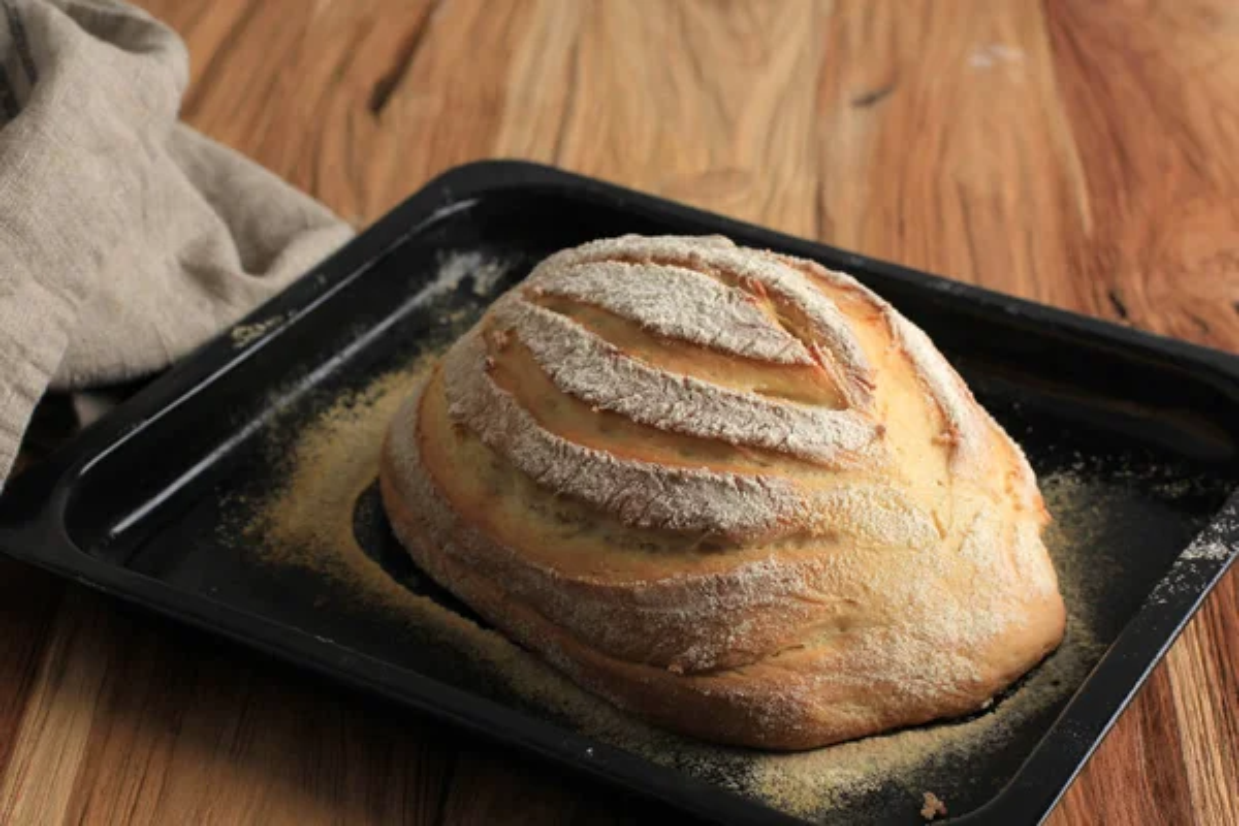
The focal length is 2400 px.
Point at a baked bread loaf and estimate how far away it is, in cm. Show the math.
Location: (727, 496)
Edge pixels: (418, 385), (1062, 614)
Apparent size = sqrt((1062 - 418)^2 + (614 - 385)^2) = 684 px
True size ≈ 23.0 cm
Distance from the camera = focal length * true size / apparent size = 2400 * 23.0 / 684 = 80.7 cm
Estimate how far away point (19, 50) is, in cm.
95.6
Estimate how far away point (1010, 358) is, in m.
0.94
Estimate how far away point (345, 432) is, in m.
0.94
